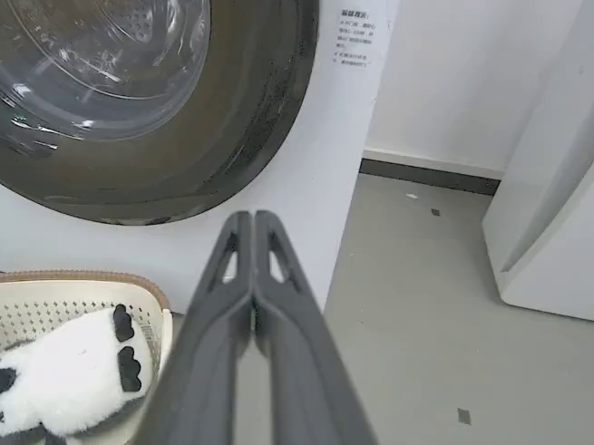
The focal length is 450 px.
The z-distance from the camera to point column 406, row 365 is 27.6 inches.
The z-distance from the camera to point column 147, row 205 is 19.0 inches.
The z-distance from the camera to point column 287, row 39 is 13.7 inches.
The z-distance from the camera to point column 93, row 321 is 21.3 inches.
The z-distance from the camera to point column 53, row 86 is 19.6 inches.
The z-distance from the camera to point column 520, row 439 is 25.0 inches.
